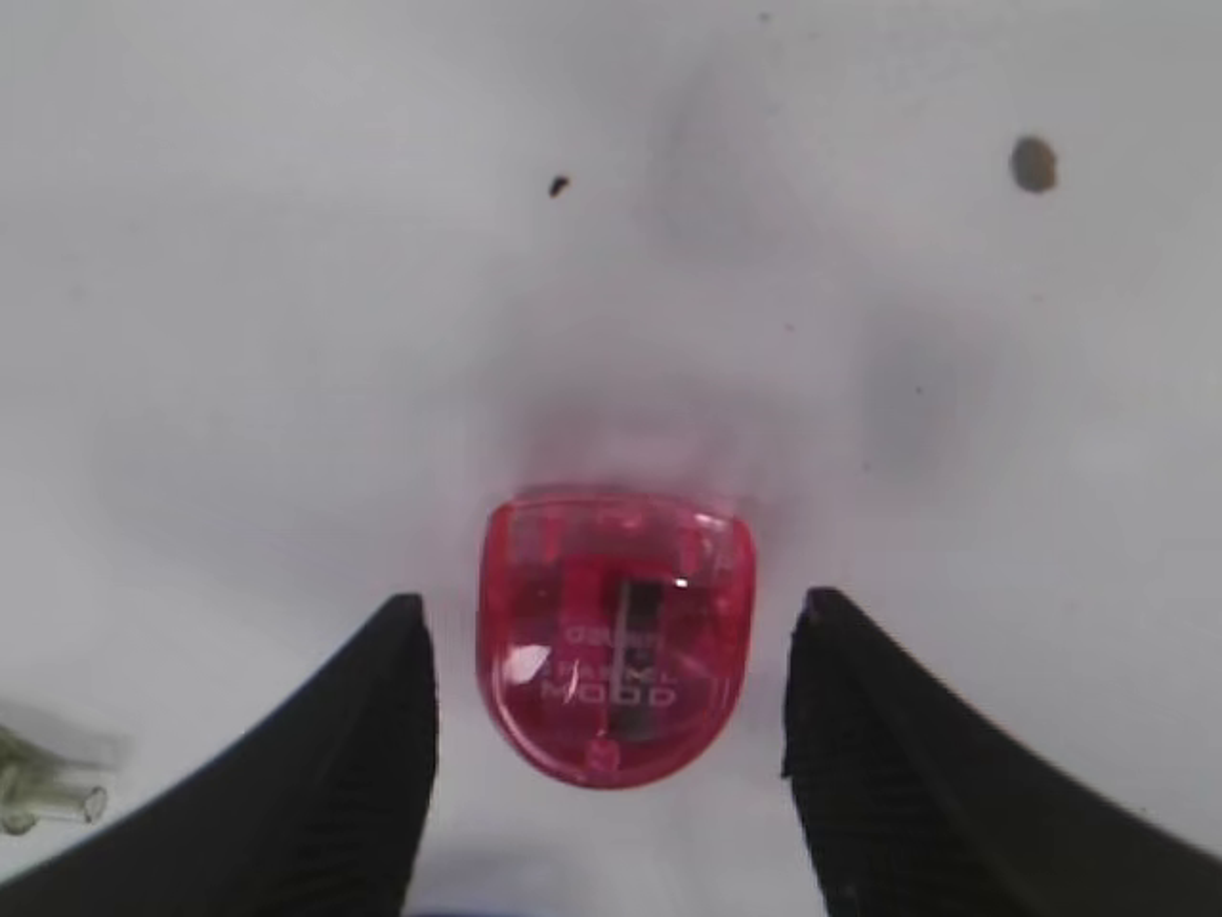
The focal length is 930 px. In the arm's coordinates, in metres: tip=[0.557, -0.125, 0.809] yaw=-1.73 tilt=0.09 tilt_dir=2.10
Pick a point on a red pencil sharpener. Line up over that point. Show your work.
Red pencil sharpener: pixel (615, 635)
Going straight down, the gripper lands at: (606, 618)
Offset right in the picture ~ 0.001 m
Offset up in the picture ~ -0.002 m
Picture right, in the arm's axes = (cos(yaw), sin(yaw)) = (cos(-1.73), sin(-1.73)) = (-0.159, -0.987)
Picture up, in the arm's axes = (-sin(yaw), cos(yaw)) = (0.987, -0.159)
Move = offset right * picture right + offset up * picture up = 0.001 * (-0.159, -0.987) + (-0.002) * (0.987, -0.159) = (-0.002, -0.001) m
New position = tip + move = (0.557, -0.125) + (-0.002, -0.001) = (0.555, -0.126) m
Length of the move = sqrt((-0.002)**2 + (-0.001)**2) = 0.002 m
Lined up to begin with (within 0.02 m)? 0.002 < 0.02, so yes
